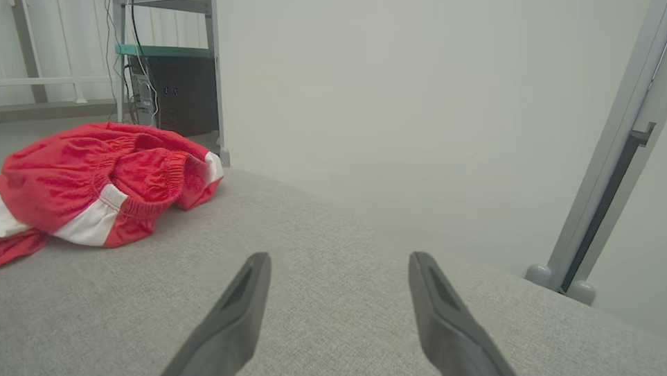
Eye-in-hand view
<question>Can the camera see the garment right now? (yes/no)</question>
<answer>Yes</answer>
